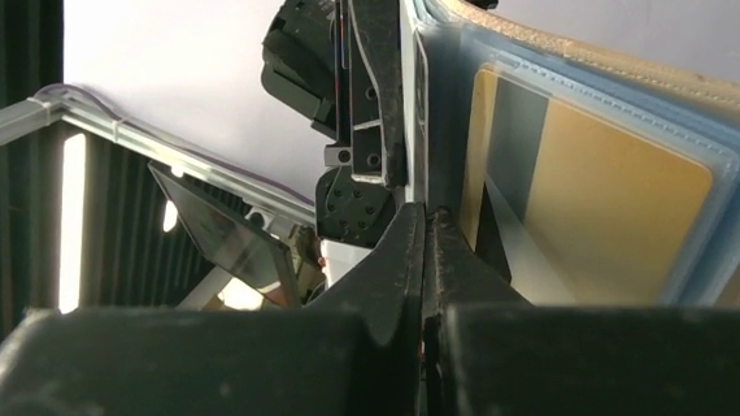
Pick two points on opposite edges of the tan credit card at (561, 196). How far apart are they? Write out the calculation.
Actual span ~ 5.3 cm
Edge pixels: (468, 155), (679, 249)
Apparent span = sqrt((679 - 468)**2 + (249 - 155)**2) = 231 px
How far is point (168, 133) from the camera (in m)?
0.81
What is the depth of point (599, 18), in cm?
61.9
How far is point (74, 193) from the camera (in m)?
2.76
